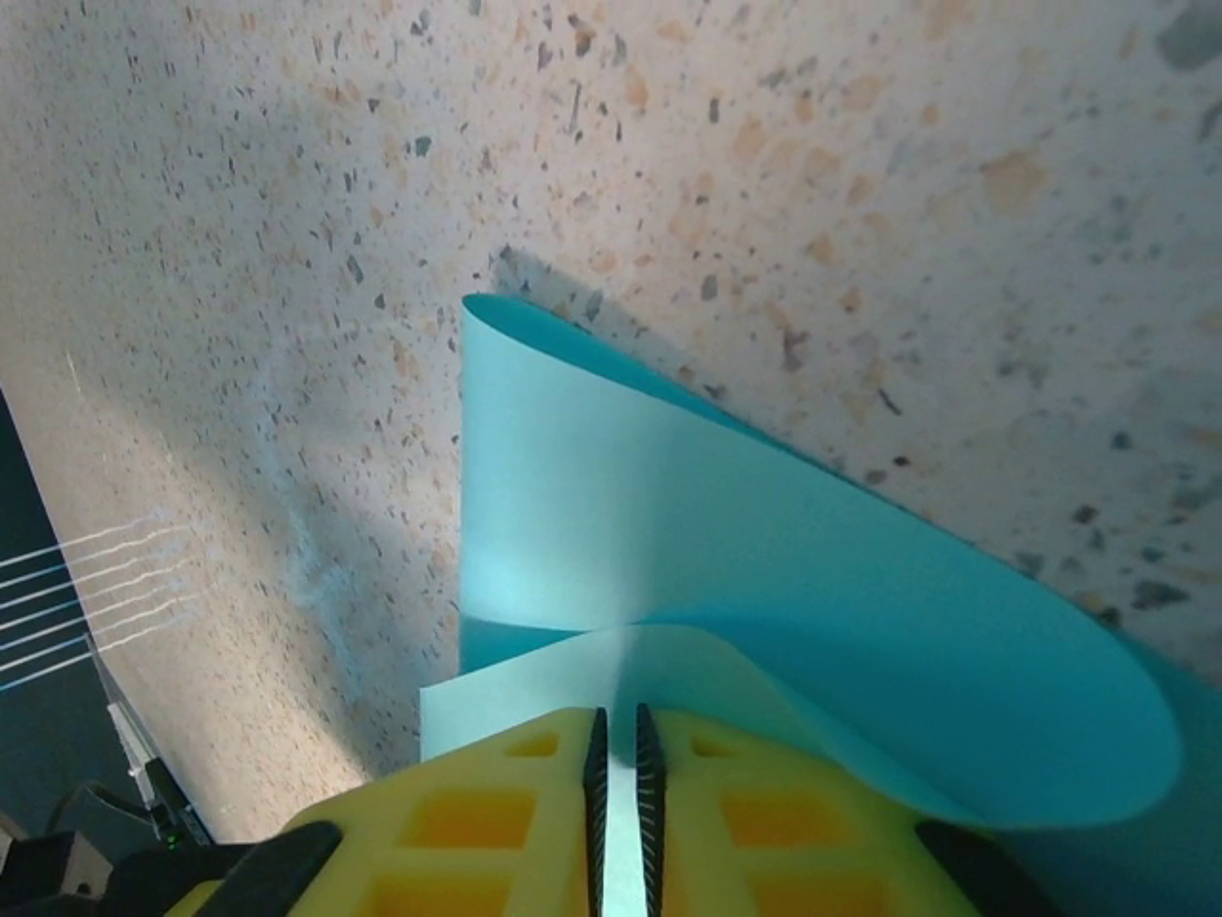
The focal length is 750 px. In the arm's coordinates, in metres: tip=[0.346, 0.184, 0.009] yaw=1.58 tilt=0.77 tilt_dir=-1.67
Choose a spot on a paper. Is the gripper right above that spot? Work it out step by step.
Paper: at (659, 558)
Spot straight below the gripper: (632, 738)
Offset right in the image ≈ 0.004 m
Offset up in the image ≈ 0.028 m
Image right, in the arm's axes = (cos(yaw), sin(yaw)) = (cos(1.58), sin(1.58)) = (-0.009, 1.000)
Image up, in the arm's axes = (-sin(yaw), cos(yaw)) = (-1.000, -0.009)
Move = offset right × image right + offset up × image up = 0.004 × (-0.009, 1.000) + 0.028 × (-1.000, -0.009) = (-0.028, 0.004) m
Goal = tip + move = (0.346, 0.184) + (-0.028, 0.004) = (0.318, 0.188) m
Distance to move = √((-0.028)² + 0.004²) = 0.028 m
Lined up (within 0.02 m)? 0.028 ≥ 0.02, so no
